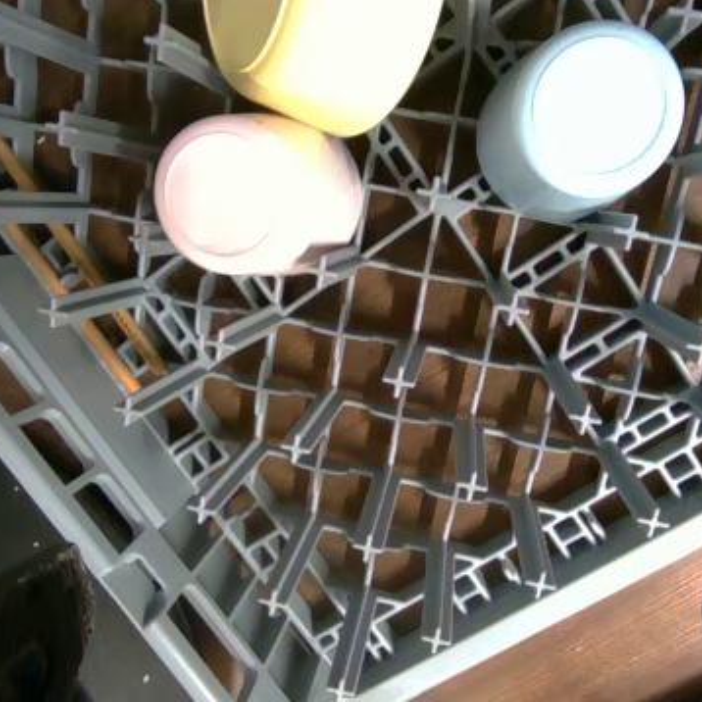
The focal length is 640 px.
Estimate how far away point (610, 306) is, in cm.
32.1
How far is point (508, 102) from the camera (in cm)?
23.0
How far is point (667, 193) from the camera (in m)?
0.308
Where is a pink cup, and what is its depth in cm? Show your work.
Position in the image: (257, 187)
Edges: (259, 114), (259, 275)
Apparent size = 275 − 114 = 161 px
Real size ≈ 6.0 cm
Distance from the camera = focal length × real size ÷ apparent size = 640 × 6.0 ÷ 161 = 23.9 cm
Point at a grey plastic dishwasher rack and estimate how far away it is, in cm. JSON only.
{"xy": [551, 485], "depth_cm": 35.3}
